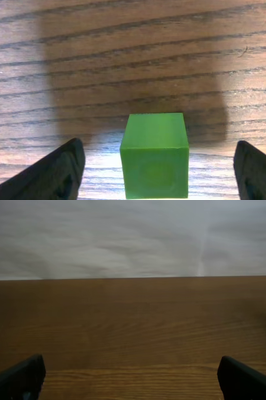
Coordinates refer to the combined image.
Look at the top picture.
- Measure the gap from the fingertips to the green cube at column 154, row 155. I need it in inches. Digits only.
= 0.8
